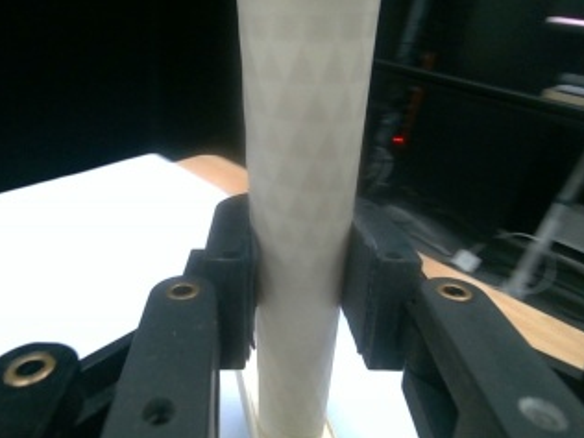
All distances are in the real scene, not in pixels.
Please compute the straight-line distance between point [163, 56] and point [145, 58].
6.2 cm

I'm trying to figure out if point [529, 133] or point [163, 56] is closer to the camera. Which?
Point [163, 56]

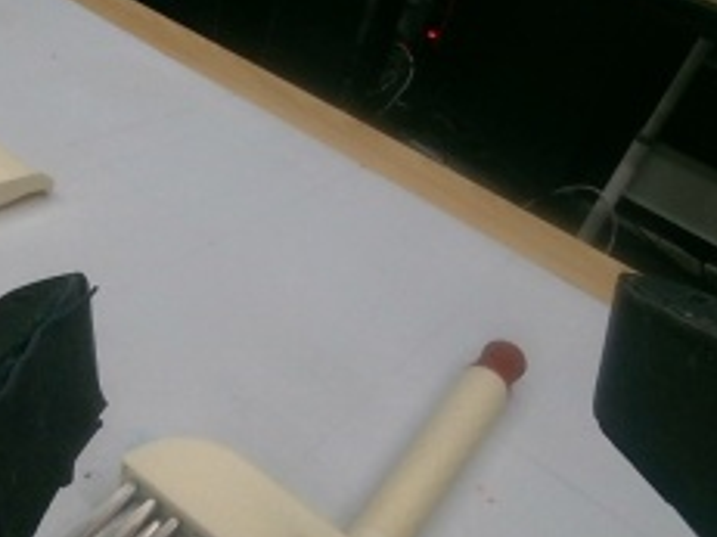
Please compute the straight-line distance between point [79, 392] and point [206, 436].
18.1 cm

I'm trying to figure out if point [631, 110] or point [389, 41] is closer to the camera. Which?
Point [631, 110]

